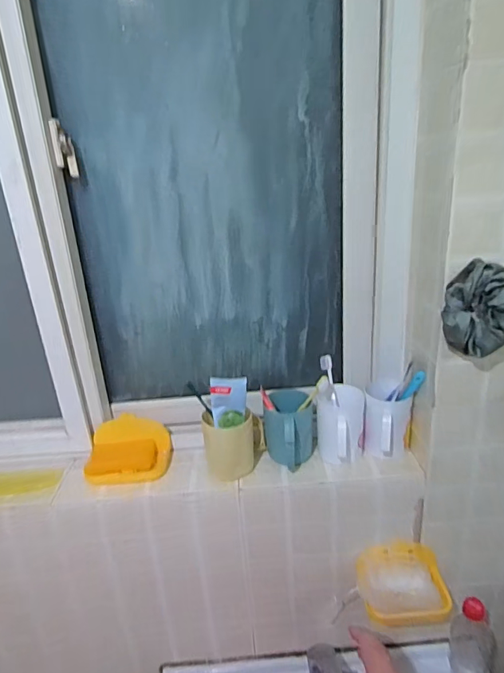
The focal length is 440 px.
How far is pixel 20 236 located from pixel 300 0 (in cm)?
52.4

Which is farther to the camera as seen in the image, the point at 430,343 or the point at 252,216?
the point at 252,216

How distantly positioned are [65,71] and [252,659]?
105.0 cm

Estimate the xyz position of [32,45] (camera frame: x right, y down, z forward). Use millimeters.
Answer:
(-296, -393, 596)

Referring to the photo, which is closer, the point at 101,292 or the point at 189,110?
the point at 189,110

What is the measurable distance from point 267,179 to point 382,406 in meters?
0.41

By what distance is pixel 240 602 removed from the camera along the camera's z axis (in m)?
0.77

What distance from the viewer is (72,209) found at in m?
0.71

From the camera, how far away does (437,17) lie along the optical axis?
533 millimetres

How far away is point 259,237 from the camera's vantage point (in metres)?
0.74

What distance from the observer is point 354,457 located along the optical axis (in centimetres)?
72.7

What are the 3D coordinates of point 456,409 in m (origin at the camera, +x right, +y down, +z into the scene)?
(0.302, 0.107, 0.650)

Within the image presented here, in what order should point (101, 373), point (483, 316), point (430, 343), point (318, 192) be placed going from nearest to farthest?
1. point (483, 316)
2. point (430, 343)
3. point (318, 192)
4. point (101, 373)

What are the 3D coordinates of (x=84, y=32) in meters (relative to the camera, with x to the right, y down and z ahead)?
(-0.237, -0.429, 0.624)

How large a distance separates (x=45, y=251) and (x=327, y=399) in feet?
1.67

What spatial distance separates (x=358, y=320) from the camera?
78.3cm

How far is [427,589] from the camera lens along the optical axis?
704 millimetres

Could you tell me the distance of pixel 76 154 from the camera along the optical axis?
2.234 ft

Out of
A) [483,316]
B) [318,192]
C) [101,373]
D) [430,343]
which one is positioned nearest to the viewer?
[483,316]

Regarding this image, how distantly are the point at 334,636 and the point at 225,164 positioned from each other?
2.783 ft

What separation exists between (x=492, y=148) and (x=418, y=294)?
215 mm

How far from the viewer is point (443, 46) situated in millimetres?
527

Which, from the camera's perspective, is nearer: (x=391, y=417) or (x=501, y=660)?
(x=391, y=417)
